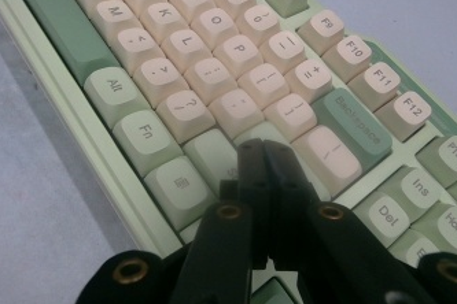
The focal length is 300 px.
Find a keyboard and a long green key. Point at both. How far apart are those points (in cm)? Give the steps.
Keyboard: at (181, 74), depth: about 12.8 cm
Long green key: at (80, 44), depth: about 11.9 cm
Offset across the image: about 4.0 cm
Depth offset = 12.8 - 11.9 = 0.9 cm
Distance = sqrt(offset across the image^2 + depth offset^2) = sqrt(4.0^2 + 0.9^2) = 4.1 cm
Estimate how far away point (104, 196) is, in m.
0.122
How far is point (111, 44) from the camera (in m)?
0.126
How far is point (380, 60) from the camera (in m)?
0.151
